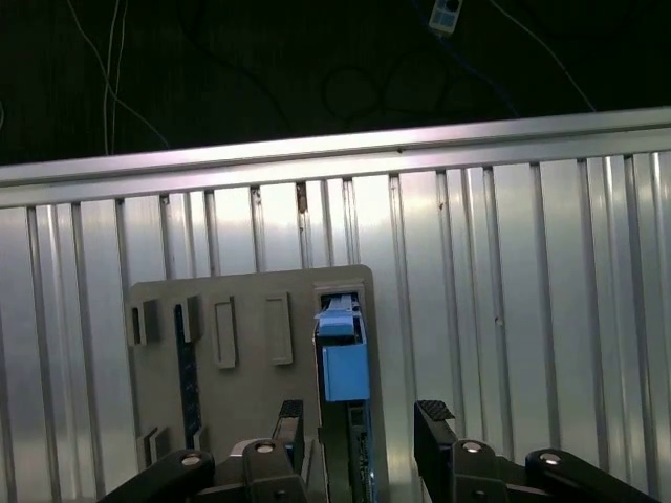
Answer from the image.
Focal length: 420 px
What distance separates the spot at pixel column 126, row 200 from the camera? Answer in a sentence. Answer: I'd estimate 36.1 cm.
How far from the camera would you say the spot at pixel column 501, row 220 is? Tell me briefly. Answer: Looks like 35.2 cm.
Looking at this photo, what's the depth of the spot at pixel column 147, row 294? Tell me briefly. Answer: Roughly 35.2 cm from the viewpoint.
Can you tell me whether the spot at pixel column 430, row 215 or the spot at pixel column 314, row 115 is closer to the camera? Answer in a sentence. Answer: The spot at pixel column 430, row 215 is closer.
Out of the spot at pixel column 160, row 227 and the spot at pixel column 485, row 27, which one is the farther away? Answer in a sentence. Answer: That would be the spot at pixel column 485, row 27.
